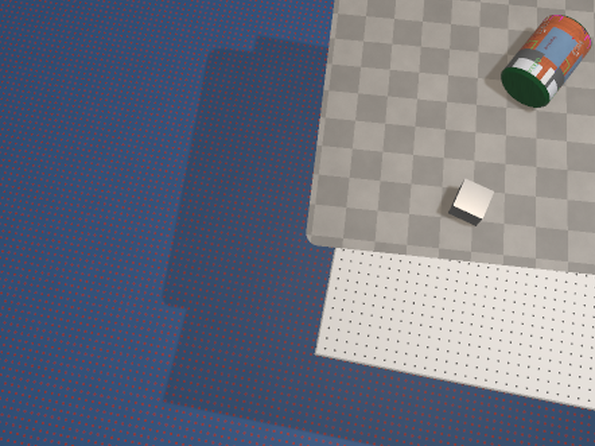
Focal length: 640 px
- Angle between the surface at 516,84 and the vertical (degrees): 0
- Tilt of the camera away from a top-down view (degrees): 14
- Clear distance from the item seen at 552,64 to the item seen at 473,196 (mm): 141
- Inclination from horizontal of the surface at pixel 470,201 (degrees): 0
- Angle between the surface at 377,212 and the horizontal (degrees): 0
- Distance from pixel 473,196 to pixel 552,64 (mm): 201
